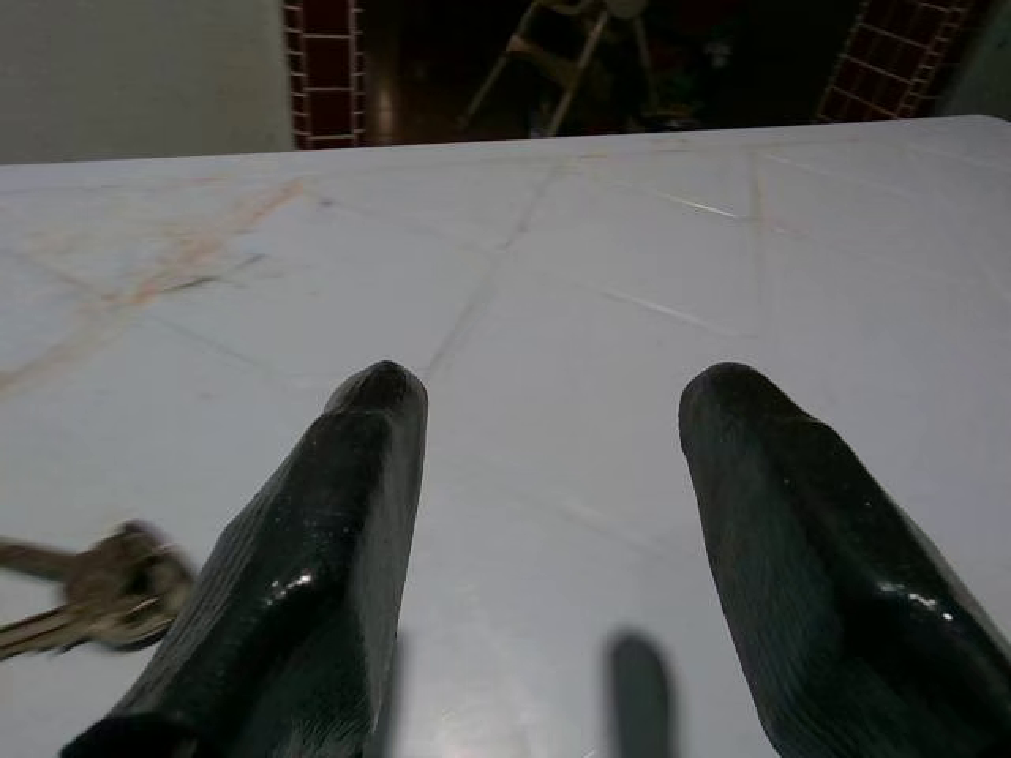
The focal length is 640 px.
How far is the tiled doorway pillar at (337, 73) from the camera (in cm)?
64.0
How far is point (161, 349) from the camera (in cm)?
20.8
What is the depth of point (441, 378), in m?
0.21
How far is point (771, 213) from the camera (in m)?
0.36
